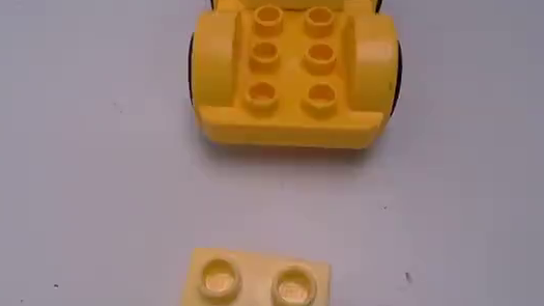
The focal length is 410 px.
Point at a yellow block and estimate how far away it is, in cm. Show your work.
Location: (282, 78)
Endpoints: (191, 74), (396, 74)
Size in pixels = 396 - 191 = 205 px
True size: about 5.6 cm
Depth = focal length * true size / size in pixels = 410 * 5.6 / 205 = 11.2 cm
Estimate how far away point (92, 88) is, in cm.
14.4
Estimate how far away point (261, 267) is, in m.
0.090
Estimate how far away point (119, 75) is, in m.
0.147
